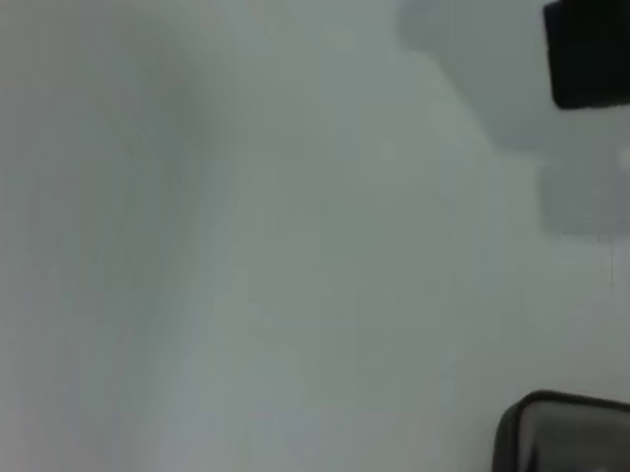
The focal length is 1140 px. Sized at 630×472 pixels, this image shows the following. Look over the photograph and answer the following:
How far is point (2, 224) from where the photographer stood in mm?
260

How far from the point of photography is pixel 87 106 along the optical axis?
0.273m

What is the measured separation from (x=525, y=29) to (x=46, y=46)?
0.124 meters

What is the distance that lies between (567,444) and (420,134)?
8.7 centimetres

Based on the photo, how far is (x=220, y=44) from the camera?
28.5 centimetres

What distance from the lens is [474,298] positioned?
0.278 metres

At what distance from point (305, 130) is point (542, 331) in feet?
0.252

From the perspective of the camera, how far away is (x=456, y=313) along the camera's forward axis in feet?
0.906

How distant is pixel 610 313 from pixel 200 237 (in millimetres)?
104

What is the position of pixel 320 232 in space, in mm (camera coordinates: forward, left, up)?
(275, -1, 1)

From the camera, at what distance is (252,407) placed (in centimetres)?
25.9

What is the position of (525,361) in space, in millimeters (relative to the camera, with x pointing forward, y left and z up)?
(276, -51, -31)

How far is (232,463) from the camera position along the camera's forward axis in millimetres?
255

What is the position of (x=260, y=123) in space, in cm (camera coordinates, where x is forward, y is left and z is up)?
(28.1, 1.3, 2.8)

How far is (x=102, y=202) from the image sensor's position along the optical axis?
0.267m

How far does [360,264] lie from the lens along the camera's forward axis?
0.902ft

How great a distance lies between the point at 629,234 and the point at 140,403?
13.1 cm

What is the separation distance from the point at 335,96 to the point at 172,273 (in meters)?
0.062
